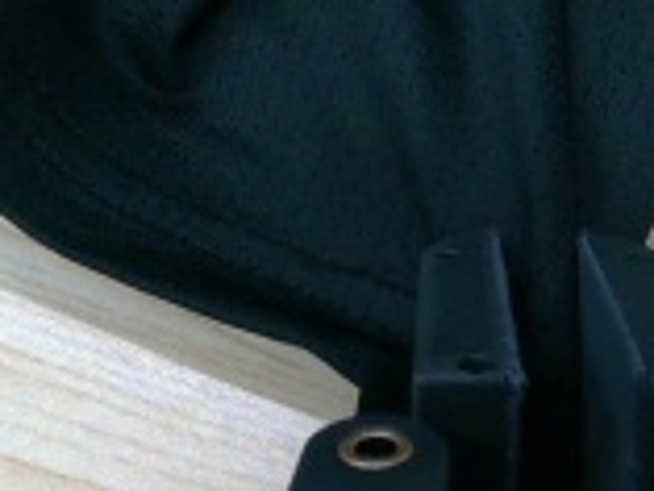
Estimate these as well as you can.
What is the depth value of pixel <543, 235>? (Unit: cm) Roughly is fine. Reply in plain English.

Pixel <543, 235> sits 10 centimeters from the camera.

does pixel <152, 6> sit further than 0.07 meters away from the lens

yes

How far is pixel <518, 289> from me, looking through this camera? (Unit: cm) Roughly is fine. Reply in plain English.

Along the camera's viewing axis, pixel <518, 289> is 10 centimeters out.

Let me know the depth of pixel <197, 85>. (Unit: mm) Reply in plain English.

The camera is separated from pixel <197, 85> by 128 millimeters.

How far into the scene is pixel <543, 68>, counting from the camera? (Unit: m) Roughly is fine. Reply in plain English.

Looking through the camera, pixel <543, 68> is about 0.11 meters away.

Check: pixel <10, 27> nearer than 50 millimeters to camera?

no

